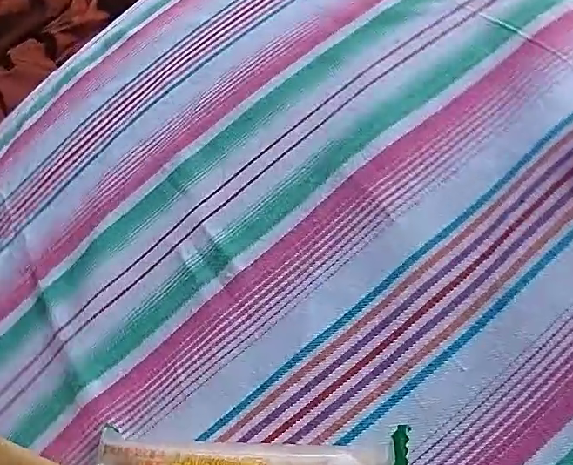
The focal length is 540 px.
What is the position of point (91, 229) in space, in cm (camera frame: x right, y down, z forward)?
(-8.8, -0.3, 23.2)

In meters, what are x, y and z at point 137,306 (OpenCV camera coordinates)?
(-0.058, 0.028, 0.201)

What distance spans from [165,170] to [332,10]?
0.112m

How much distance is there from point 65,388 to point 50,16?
0.391 meters

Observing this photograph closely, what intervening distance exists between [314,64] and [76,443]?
0.187m

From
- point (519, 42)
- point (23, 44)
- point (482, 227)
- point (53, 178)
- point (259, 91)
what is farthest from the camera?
point (23, 44)

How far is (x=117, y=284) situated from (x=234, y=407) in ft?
0.251

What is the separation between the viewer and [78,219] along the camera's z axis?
0.236 meters

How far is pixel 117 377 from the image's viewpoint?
189 millimetres

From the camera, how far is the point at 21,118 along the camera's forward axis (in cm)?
30.3

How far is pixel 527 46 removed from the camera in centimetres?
19.8

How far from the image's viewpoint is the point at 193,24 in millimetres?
280

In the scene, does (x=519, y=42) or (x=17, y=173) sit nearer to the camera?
(x=519, y=42)

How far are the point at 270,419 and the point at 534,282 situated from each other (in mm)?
94

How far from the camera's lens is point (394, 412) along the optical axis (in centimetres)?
14.9

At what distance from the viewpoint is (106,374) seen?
191 mm

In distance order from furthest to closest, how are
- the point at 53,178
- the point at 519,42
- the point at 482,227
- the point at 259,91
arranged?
the point at 53,178
the point at 259,91
the point at 519,42
the point at 482,227

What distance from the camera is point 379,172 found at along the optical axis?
19.1cm

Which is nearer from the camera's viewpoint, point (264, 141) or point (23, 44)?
point (264, 141)

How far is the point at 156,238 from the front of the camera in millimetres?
215

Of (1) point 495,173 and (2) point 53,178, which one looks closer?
(1) point 495,173

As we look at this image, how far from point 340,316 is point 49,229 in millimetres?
154

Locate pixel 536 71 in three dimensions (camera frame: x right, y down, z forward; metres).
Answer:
(0.098, -0.067, 0.190)
